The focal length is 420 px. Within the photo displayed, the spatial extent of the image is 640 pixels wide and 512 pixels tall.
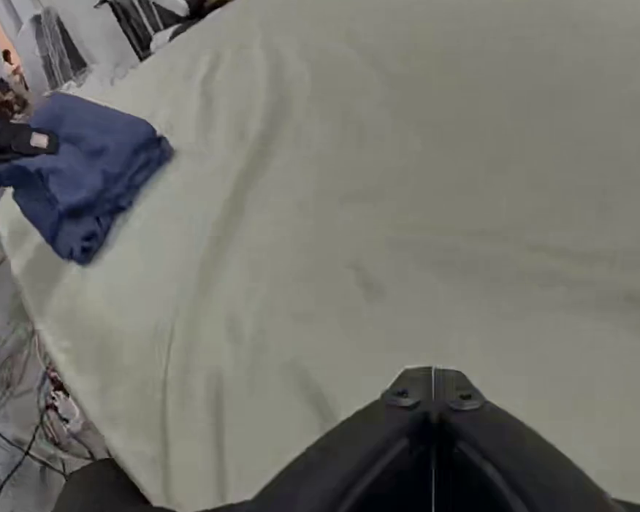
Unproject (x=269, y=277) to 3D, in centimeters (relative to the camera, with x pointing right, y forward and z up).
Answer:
(-3.2, 26.5, -1.4)

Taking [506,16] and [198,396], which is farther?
[506,16]

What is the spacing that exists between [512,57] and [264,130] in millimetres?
244

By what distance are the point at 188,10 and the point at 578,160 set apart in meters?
3.077

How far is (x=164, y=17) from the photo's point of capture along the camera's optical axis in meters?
2.750

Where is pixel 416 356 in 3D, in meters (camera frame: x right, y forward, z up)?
(0.043, 0.189, -0.048)

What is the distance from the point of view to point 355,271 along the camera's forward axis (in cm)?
23.7

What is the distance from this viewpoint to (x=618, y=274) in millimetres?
160

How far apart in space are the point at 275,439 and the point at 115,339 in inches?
6.61

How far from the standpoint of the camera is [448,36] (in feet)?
1.246

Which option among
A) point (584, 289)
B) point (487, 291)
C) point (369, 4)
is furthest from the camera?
point (369, 4)

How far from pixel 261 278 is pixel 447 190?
0.129m

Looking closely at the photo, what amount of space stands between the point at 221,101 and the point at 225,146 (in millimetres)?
126

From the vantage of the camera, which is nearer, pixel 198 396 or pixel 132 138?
pixel 198 396

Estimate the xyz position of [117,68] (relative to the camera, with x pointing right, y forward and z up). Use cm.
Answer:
(-200.2, 343.3, 162.6)

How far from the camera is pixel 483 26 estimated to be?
36.8 centimetres

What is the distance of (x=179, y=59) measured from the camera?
75.7 cm

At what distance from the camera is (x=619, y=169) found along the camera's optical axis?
0.629 feet

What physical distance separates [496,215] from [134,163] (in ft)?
1.286

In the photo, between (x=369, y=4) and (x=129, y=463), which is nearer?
(x=129, y=463)

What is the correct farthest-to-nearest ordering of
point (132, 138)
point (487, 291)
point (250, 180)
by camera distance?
1. point (132, 138)
2. point (250, 180)
3. point (487, 291)

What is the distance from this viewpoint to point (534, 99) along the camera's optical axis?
0.855ft

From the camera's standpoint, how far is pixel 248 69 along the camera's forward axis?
0.534m
